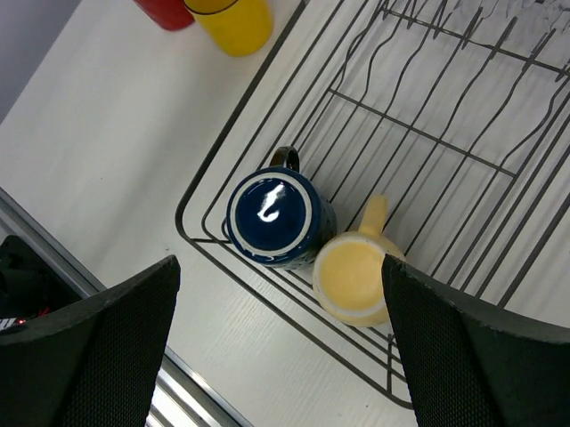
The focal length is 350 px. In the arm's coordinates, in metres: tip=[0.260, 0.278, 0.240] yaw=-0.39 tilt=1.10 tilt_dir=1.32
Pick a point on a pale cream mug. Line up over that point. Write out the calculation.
Pale cream mug: pixel (354, 274)
Spot straight below the gripper: (320, 272)
Error right in the image: about 0.024 m
Error up in the image: about -0.001 m
Image right, in the arm's axes = (cos(yaw), sin(yaw)) = (cos(-0.39), sin(-0.39)) = (0.925, -0.380)
Image up, in the arm's axes = (-sin(yaw), cos(yaw)) = (0.380, 0.925)
Move = error right * image right + error up * image up = 0.024 * (0.925, -0.380) + (-0.001) * (0.380, 0.925) = (0.022, -0.010) m
Goal = tip + move = (0.260, 0.278) + (0.022, -0.010) = (0.282, 0.268) m
Distance to move = sqrt(0.022^2 + (-0.010)^2) = 0.024 m
Lined up before moving (within 0.02 m)? 0.024 >= 0.02, so no
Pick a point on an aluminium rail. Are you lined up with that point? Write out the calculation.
Aluminium rail: pixel (178, 391)
Spot straight below the gripper: (320, 272)
Error right in the image: about -0.190 m
Error up in the image: about -0.125 m
Image right, in the arm's axes = (cos(yaw), sin(yaw)) = (cos(-0.39), sin(-0.39)) = (0.925, -0.380)
Image up, in the arm's axes = (-sin(yaw), cos(yaw)) = (0.380, 0.925)
Move = error right * image right + error up * image up = -0.190 * (0.925, -0.380) + (-0.125) * (0.380, 0.925) = (-0.223, -0.043) m
Goal = tip + move = (0.260, 0.278) + (-0.223, -0.043) = (0.037, 0.235) m
Distance to move = sqrt((-0.223)^2 + (-0.043)^2) = 0.227 m
Lined up (within 0.02 m)? 0.227 >= 0.02, so no
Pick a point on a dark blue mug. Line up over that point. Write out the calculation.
Dark blue mug: pixel (270, 216)
Spot straight below the gripper: (320, 272)
Error right in the image: about -0.044 m
Error up in the image: about 0.048 m
Image right, in the arm's axes = (cos(yaw), sin(yaw)) = (cos(-0.39), sin(-0.39)) = (0.925, -0.380)
Image up, in the arm's axes = (-sin(yaw), cos(yaw)) = (0.380, 0.925)
Move = error right * image right + error up * image up = -0.044 * (0.925, -0.380) + 0.048 * (0.380, 0.925) = (-0.022, 0.061) m
Goal = tip + move = (0.260, 0.278) + (-0.022, 0.061) = (0.238, 0.339) m
Distance to move = sqrt((-0.022)^2 + 0.061^2) = 0.065 m
Lined up before moving (within 0.02 m)? 0.065 >= 0.02, so no
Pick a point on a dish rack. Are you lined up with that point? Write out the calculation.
Dish rack: pixel (419, 133)
Spot straight below the gripper: (320, 272)
Error right in the image: about 0.089 m
Error up in the image: about 0.149 m
Image right, in the arm's axes = (cos(yaw), sin(yaw)) = (cos(-0.39), sin(-0.39)) = (0.925, -0.380)
Image up, in the arm's axes = (-sin(yaw), cos(yaw)) = (0.380, 0.925)
Move = error right * image right + error up * image up = 0.089 * (0.925, -0.380) + 0.149 * (0.380, 0.925) = (0.139, 0.104) m
Goal = tip + move = (0.260, 0.278) + (0.139, 0.104) = (0.399, 0.382) m
Distance to move = sqrt(0.139^2 + 0.104^2) = 0.174 m
Lined up (within 0.02 m)? 0.174 >= 0.02, so no
